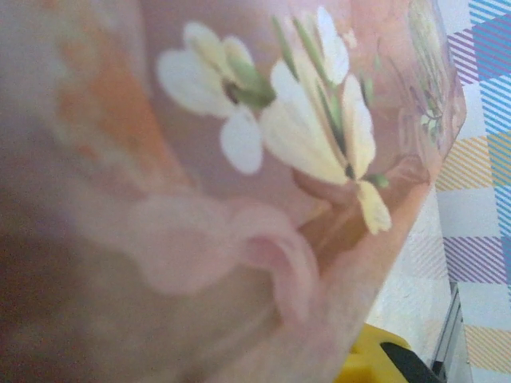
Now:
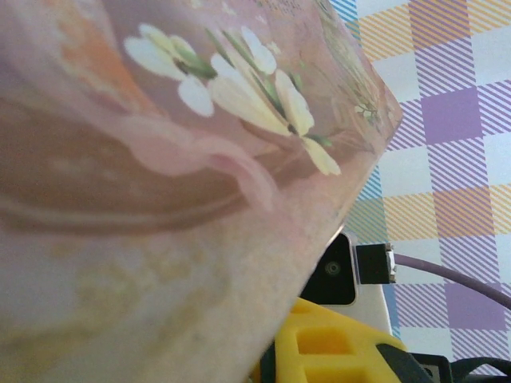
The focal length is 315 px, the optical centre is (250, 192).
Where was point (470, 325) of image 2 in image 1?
out of view
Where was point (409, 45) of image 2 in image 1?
out of view
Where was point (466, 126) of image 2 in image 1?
out of view
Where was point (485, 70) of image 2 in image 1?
out of view
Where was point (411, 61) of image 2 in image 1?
out of view
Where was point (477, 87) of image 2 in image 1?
out of view
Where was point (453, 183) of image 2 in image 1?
out of view
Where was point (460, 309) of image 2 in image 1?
out of view
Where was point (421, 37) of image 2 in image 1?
out of view
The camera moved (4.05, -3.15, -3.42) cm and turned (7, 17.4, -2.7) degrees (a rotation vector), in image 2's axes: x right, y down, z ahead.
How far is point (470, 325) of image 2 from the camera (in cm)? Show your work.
Same point in image 1: out of view, so can't triangulate
Estimated depth ~ 57.7 cm
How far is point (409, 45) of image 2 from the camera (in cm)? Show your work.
Same point in image 1: out of view, so can't triangulate
Estimated depth ~ 57.7 cm
